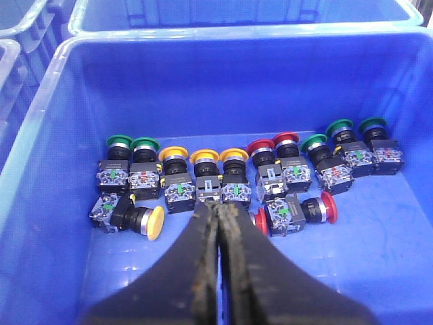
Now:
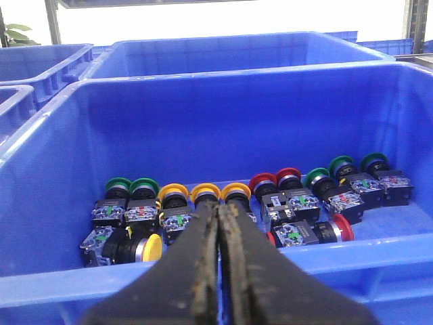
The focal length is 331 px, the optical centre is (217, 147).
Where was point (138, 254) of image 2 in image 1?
[143, 224]
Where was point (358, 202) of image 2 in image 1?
[348, 178]
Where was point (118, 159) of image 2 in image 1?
[117, 115]
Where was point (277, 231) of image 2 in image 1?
[269, 206]
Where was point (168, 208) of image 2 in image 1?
[169, 174]
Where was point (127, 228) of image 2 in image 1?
[131, 196]
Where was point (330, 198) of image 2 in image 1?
[323, 171]
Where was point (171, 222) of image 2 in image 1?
[172, 190]
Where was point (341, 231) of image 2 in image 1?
[326, 208]
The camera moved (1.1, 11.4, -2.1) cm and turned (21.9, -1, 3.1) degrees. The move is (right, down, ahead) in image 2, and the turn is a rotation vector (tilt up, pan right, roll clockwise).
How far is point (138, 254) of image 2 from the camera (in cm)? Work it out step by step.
Match in image 1: (143, 224)
Lens distortion: small
With the camera's turn undone = (143, 224) rotated by (-21.9, 1, -3.1) degrees = (145, 383)
Shift in y = 383 - 254 = 129 px
Pixels from centre = 383 - 147 = 236 px
Depth = (focal length × move down - pixels from centre × move ahead) / shift = (331 × 11.4 - 236 × (-2.1)) / 129 = (3773.4 - (-495.6)) / 129 = 4269 / 129 = 33.1 cm
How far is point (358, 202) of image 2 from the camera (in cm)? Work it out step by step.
Match in image 1: (348, 178)
Lens distortion: small
With the camera's turn undone = (348, 178) rotated by (-21.9, 1, -3.1) degrees = (376, 309)
Shift in y = 309 - 202 = 107 px
Pixels from centre = 309 - 147 = 162 px
Depth = (focal length × move down - pixels from centre × move ahead) / shift = (331 × 11.4 - 162 × (-2.1)) / 107 = (3773.4 - (-340.2)) / 107 = 4113.6 / 107 = 38.4 cm
